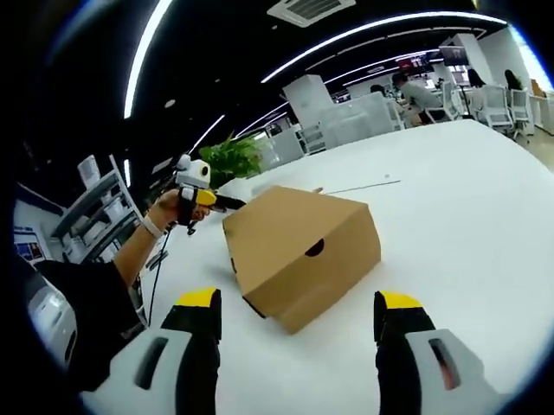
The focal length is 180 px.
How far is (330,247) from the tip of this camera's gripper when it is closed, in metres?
0.057

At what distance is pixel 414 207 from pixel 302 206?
0.203m

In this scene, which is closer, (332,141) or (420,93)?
(332,141)

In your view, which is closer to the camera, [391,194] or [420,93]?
[391,194]

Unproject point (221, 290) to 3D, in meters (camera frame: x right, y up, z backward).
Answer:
(-0.145, -0.167, -0.338)

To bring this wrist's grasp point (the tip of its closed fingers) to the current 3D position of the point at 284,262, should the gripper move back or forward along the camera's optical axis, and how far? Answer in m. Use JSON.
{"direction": "forward", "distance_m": 0.038}

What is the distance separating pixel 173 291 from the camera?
0.418 meters

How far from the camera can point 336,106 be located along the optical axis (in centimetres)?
100.9

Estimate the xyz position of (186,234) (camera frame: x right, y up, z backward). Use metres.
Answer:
(-0.617, -0.142, -0.954)

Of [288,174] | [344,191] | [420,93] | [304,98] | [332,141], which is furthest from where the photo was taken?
[304,98]

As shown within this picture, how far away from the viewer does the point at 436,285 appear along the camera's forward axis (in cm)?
14.2

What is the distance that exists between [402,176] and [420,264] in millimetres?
271

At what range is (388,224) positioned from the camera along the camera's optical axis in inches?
10.81

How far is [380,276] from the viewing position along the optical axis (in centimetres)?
20.2

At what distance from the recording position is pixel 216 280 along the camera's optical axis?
378 mm

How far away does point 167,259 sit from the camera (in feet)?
2.377

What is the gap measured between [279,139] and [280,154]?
166 mm

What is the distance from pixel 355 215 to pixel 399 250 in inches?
4.20

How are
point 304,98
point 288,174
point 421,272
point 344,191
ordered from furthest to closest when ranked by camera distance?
1. point 304,98
2. point 288,174
3. point 344,191
4. point 421,272

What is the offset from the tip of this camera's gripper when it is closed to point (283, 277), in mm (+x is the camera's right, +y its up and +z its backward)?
(-17, -6, -32)

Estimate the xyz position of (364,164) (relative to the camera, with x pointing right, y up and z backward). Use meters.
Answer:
(0.253, 0.157, -0.566)

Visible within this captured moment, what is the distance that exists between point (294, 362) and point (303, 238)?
0.146m

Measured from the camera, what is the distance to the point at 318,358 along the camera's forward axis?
14.5 cm

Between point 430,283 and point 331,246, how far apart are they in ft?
0.430

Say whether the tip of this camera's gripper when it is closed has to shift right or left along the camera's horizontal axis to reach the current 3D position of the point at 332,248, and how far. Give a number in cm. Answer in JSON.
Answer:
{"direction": "right", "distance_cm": 3.1}

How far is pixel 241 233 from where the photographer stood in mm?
287

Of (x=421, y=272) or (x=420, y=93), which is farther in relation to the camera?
(x=420, y=93)
